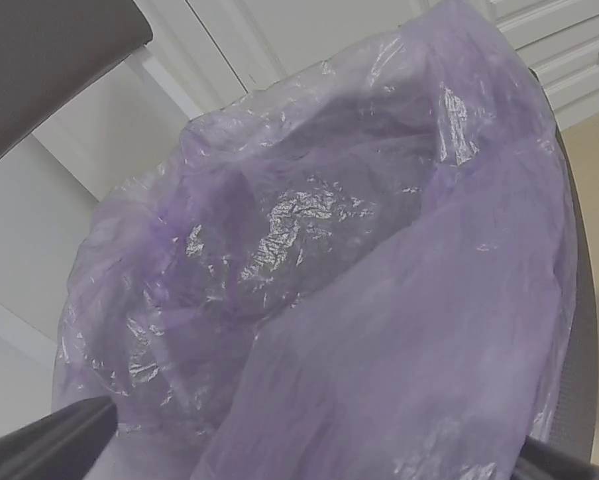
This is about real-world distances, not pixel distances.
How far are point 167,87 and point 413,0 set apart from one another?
0.430 meters

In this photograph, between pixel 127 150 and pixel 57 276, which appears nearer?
pixel 127 150

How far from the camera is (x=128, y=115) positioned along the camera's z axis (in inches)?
21.97

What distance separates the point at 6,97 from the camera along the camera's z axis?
230mm

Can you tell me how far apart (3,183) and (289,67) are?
2.335 feet

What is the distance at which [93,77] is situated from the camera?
12.35 inches

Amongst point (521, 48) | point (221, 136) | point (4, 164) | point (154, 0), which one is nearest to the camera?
point (221, 136)

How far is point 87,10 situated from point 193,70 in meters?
0.248

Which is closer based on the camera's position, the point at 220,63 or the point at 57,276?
the point at 220,63

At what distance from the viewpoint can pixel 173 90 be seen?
1.326ft

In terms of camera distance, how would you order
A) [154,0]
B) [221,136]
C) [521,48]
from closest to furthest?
[221,136]
[154,0]
[521,48]

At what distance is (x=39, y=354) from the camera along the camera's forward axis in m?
0.259

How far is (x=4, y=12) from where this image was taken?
0.713 feet

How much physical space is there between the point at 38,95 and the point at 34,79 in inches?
0.67

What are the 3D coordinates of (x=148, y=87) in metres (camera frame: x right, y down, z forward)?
(-0.195, -0.201, 0.399)

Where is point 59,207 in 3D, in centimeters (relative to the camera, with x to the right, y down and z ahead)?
(-64.0, -8.8, 78.3)

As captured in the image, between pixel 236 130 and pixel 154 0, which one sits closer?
pixel 236 130

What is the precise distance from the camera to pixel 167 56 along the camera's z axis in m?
0.502

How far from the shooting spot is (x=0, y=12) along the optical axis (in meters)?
0.214

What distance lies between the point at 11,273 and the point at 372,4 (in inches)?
35.11

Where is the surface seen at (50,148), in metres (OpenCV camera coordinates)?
(-0.492, -0.183, 0.565)

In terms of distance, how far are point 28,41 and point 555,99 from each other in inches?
37.19

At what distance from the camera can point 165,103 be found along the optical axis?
413mm
